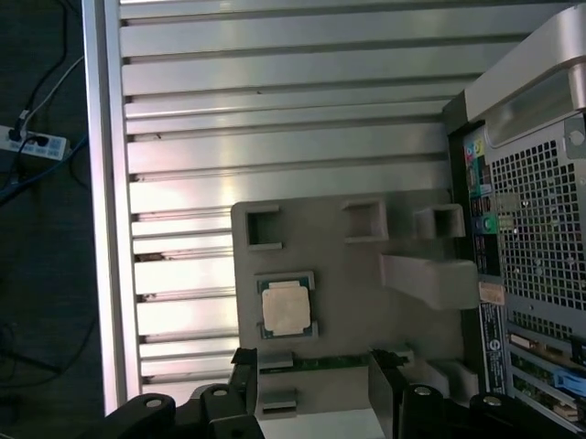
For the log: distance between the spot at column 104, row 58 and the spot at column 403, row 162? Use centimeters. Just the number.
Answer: 31.8
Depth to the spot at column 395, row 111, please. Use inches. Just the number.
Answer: 14.4
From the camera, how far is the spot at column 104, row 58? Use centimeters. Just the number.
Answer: 36.0
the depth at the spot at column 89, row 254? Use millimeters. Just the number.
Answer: 1131
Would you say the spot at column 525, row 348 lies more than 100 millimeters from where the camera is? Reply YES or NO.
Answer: YES
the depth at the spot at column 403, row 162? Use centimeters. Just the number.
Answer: 36.4
